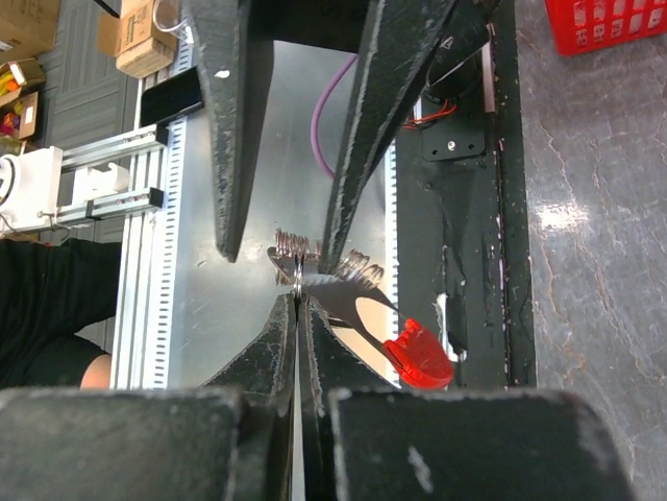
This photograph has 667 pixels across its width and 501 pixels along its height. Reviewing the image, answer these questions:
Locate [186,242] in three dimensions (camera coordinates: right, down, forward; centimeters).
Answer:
(-22.8, -1.2, 68.0)

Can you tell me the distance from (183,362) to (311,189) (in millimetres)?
313

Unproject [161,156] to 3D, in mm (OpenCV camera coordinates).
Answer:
(-290, -158, 735)

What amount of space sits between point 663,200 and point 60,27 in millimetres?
2934

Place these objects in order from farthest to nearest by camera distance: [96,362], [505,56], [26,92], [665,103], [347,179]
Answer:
[26,92]
[96,362]
[505,56]
[665,103]
[347,179]

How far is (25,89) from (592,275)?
2796mm

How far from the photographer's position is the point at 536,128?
0.497m

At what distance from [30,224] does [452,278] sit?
2.481 ft

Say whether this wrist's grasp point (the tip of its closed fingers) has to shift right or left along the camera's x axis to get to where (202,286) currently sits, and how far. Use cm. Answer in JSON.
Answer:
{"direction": "left", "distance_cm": 18.2}

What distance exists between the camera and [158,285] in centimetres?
69.0

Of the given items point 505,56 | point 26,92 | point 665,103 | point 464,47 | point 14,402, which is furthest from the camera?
point 26,92

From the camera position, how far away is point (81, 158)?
31.50 inches

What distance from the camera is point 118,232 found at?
182.2 centimetres

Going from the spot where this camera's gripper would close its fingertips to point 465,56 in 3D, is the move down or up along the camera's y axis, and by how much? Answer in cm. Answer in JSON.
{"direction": "up", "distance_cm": 19.9}

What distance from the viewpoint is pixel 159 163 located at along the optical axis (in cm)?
73.4

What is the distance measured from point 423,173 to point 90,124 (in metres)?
2.092

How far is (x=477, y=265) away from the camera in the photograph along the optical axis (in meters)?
0.497

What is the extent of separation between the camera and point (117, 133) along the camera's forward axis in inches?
78.60

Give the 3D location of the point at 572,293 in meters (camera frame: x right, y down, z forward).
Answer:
(0.235, 0.043, 0.457)

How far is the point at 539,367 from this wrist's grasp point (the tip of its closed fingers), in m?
0.390

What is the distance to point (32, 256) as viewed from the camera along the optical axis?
970 millimetres

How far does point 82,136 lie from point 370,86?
7.898ft

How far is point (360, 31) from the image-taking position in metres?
0.146

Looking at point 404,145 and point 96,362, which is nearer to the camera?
point 404,145

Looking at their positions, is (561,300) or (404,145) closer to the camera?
(561,300)

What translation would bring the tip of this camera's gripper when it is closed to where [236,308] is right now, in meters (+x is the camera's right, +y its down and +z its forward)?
(-0.125, 0.063, 0.472)

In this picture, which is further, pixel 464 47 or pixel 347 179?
pixel 464 47
